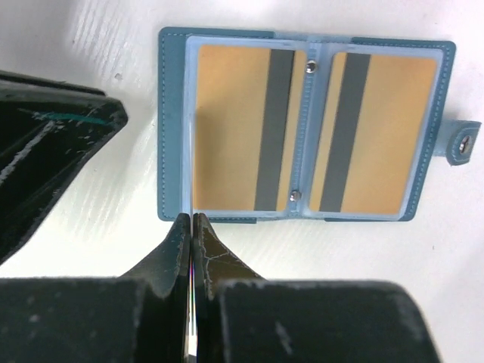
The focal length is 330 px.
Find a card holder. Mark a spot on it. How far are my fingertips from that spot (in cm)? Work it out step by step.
Where the fingertips would meet: pixel (191, 219), depth ≈ 15.0 cm
Card holder: pixel (299, 115), depth ≈ 17.1 cm
Forward = object depth − fingertip depth = 17.1 − 15.0 = 2.1 cm
Right of the fingertips ≈ 5.6 cm
Down from the fingertips ≈ -5.2 cm
Total distance = √(forward² + right² + down²) = √(2.1² + 5.6² + (-5.2)²) = 7.9 cm
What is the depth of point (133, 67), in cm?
16.9
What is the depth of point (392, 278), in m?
0.22
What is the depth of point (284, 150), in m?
0.18
